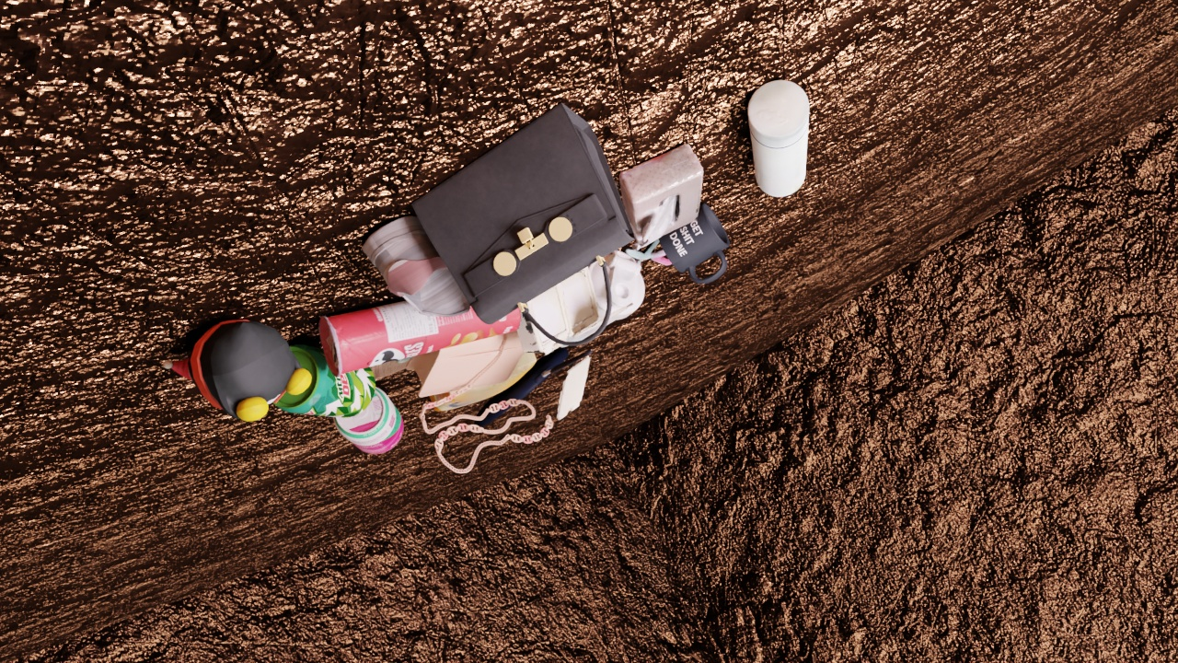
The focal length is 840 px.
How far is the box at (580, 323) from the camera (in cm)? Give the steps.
Endpoints: (523, 351), (643, 279)
Real size ~ 18.5 cm
Size in pixels = sqrt((643 - 523)**2 + (351 - 279)**2) = 140 px
Distance from the camera = focal length * real size / size in pixels = 840 * 18.5 / 140 = 111.0 cm
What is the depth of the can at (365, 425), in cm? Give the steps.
Endpoints: (346, 439), (394, 405)
Real size ~ 9.3 cm
Size in pixels = sqrt((394 - 346)**2 + (439 - 405)**2) = 59 px
Distance from the camera = focal length * real size / size in pixels = 840 * 9.3 / 59 = 132.4 cm
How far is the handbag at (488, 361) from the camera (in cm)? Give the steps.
Endpoints: (420, 420), (524, 373)
Real size ~ 15.3 cm
Size in pixels = sqrt((524 - 420)**2 + (420 - 373)**2) = 114 px
Distance from the camera = focal length * real size / size in pixels = 840 * 15.3 / 114 = 112.7 cm
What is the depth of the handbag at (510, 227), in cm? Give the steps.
Endpoints: (438, 254), (605, 157)
Real size ~ 18.2 cm
Size in pixels = sqrt((605 - 438)**2 + (254 - 157)**2) = 193 px
Distance from the camera = focal length * real size / size in pixels = 840 * 18.2 / 193 = 79.2 cm
